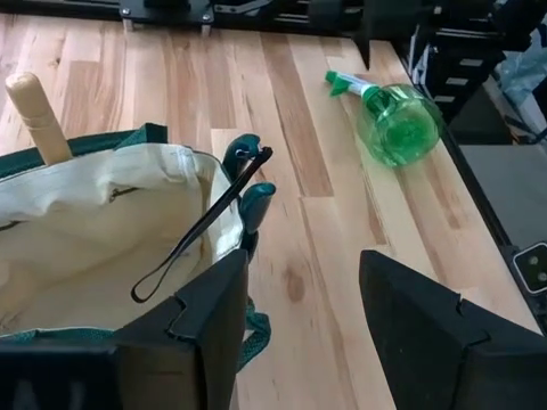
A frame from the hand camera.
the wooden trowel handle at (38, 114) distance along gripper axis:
110 mm.
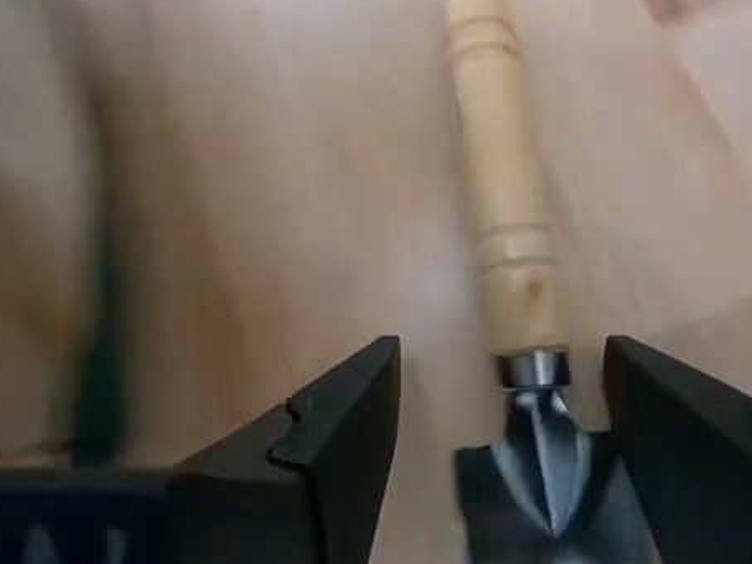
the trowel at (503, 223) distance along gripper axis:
9 mm.
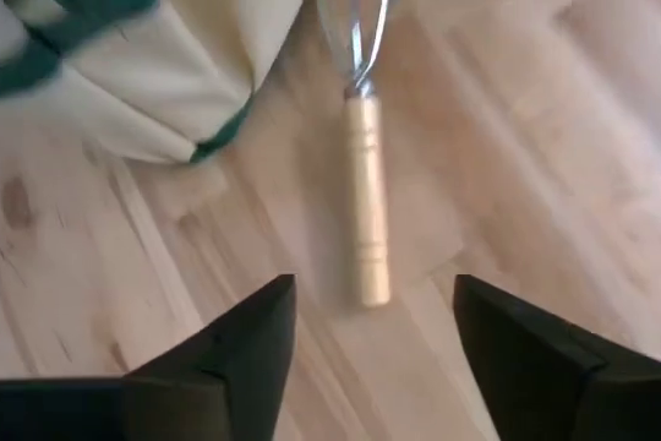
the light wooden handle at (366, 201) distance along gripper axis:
84 mm.
